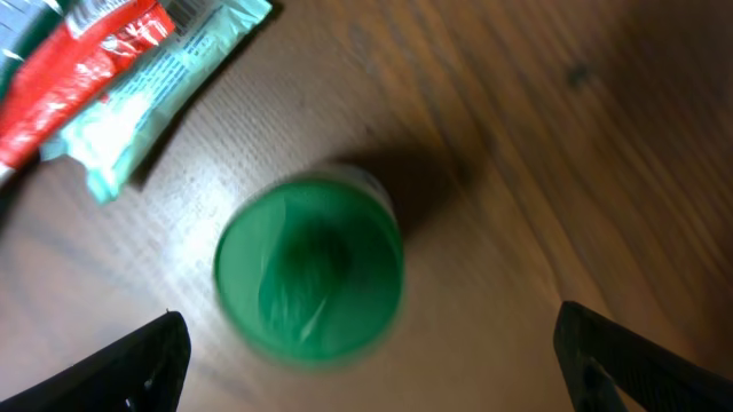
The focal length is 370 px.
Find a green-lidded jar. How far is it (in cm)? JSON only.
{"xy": [309, 263], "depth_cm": 11.5}
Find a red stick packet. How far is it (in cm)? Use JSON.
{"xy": [105, 34], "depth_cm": 15.3}
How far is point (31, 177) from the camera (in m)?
0.209
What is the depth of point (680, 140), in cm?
19.0
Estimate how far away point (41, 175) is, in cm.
20.9
